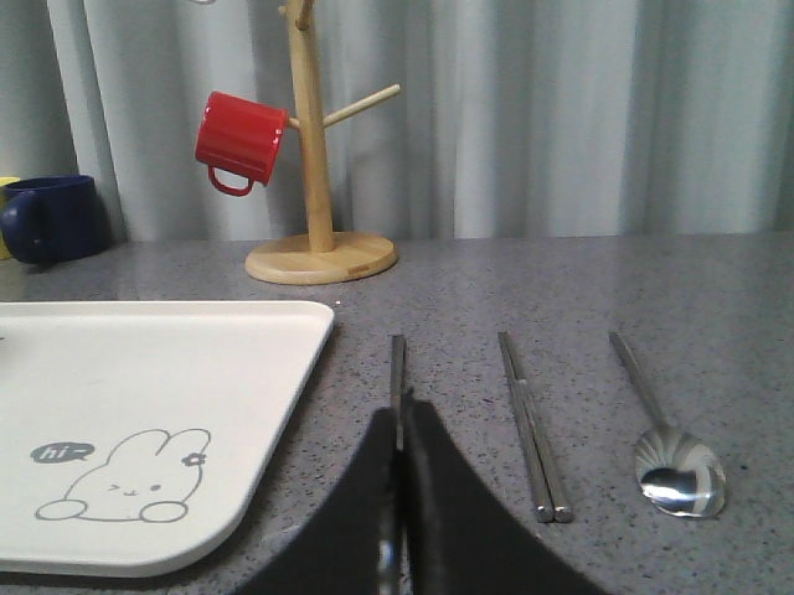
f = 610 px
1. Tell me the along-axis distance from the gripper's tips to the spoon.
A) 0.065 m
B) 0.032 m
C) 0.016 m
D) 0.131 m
D)
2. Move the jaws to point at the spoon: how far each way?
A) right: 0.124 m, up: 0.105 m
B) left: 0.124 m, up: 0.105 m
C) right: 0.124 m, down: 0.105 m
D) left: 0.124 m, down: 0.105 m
C)
